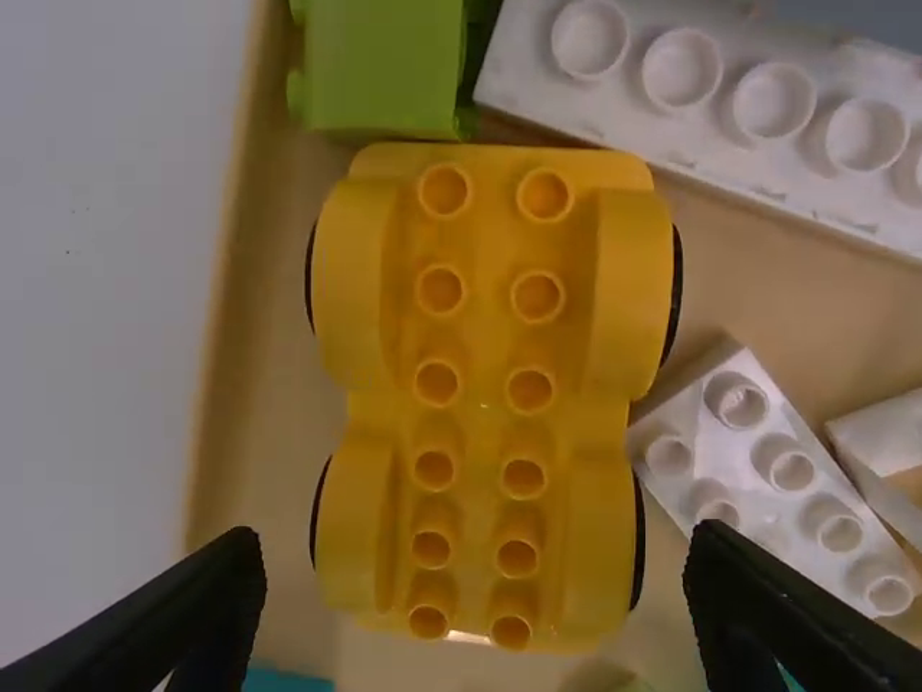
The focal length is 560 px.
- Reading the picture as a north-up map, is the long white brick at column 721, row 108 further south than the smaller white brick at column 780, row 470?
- No.
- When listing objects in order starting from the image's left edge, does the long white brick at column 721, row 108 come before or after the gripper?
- After.
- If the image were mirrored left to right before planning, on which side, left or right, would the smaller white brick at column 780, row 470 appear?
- Left.
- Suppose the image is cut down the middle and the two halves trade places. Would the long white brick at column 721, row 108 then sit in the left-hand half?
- Yes.
